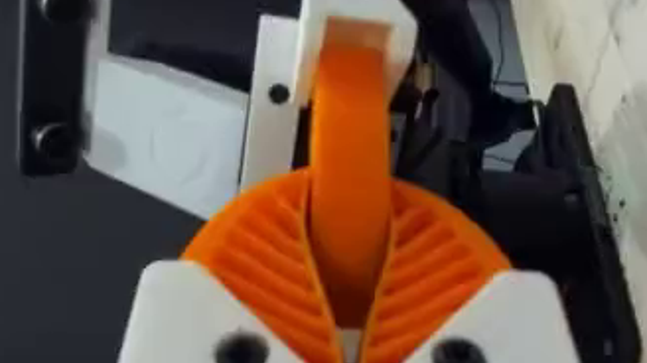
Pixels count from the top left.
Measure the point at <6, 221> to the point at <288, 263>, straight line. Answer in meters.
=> 2.61
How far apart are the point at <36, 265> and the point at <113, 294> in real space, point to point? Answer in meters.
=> 0.29
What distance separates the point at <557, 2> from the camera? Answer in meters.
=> 0.52
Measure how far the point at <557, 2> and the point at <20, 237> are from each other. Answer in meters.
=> 2.35
